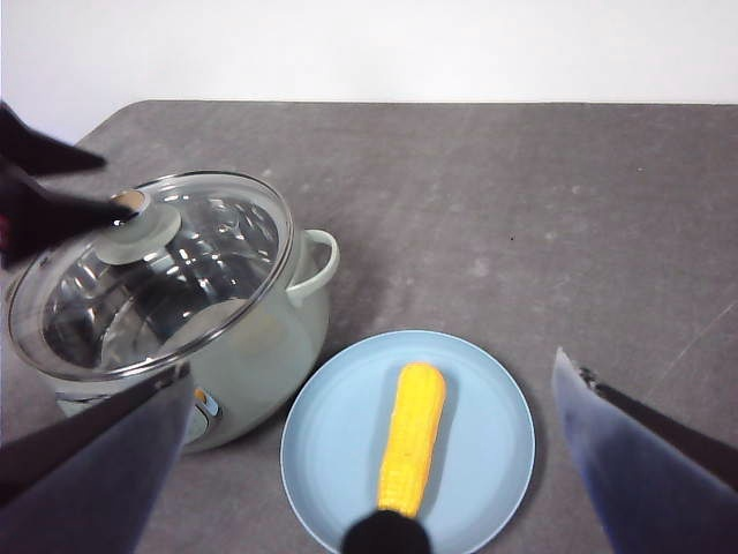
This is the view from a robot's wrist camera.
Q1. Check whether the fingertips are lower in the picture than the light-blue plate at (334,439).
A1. no

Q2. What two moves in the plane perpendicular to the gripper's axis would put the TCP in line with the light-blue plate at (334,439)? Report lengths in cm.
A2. 3.6 cm to the left, then 21.5 cm down

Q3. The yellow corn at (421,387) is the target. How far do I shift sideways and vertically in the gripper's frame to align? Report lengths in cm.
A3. 3.5 cm to the right, then 16.3 cm down

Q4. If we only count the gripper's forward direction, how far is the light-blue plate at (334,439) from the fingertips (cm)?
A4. 24.4 cm

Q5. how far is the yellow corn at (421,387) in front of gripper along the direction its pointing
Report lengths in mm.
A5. 242 mm

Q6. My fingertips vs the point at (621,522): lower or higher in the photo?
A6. higher

